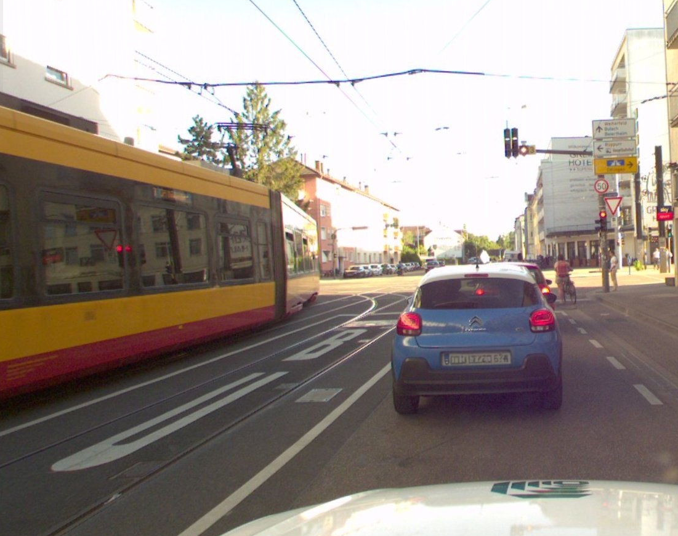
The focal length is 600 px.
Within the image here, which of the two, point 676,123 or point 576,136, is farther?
point 576,136

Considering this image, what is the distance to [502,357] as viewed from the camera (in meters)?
5.41

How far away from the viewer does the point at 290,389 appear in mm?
7930

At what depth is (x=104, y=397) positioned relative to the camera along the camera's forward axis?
8528mm

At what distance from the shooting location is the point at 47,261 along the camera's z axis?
818cm

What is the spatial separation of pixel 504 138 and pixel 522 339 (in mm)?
18121

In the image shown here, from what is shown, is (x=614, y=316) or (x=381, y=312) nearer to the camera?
(x=614, y=316)

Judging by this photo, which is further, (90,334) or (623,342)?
(623,342)

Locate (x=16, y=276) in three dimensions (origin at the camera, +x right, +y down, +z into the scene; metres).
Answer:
(-3.13, 0.07, 7.68)

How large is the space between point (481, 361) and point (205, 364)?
19.7 ft

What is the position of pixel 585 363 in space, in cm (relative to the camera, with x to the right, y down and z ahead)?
(353, 138, 808)

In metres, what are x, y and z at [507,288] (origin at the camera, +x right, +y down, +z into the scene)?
(1.67, 0.20, 5.75)

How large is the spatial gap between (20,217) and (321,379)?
4.21 meters

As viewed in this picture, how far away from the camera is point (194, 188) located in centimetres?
1130

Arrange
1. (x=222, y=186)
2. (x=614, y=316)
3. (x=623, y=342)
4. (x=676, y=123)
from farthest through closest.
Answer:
(x=676, y=123)
(x=614, y=316)
(x=222, y=186)
(x=623, y=342)

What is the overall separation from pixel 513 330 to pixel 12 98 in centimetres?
643

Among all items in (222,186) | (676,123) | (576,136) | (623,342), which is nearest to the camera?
(623,342)

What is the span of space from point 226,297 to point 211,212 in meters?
1.56

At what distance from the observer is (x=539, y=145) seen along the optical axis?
2199 cm

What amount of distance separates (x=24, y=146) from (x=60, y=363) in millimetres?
2420

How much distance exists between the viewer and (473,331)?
220 inches

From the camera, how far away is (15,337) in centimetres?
760

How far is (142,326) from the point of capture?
974cm
